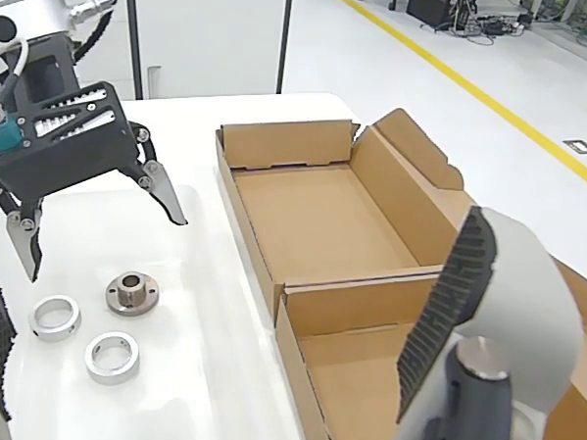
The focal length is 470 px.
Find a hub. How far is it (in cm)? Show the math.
Pixel: (133, 294)
Edge pixels: (106, 294), (159, 294)
Size in the image = 159 - 106 = 53 px
Real size ≈ 5.6 cm
Depth = focal length × real size / size in the image = 470 × 5.6 / 53 = 49.7 cm
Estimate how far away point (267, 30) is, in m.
1.141
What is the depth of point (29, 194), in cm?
23.9
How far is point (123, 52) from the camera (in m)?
1.113
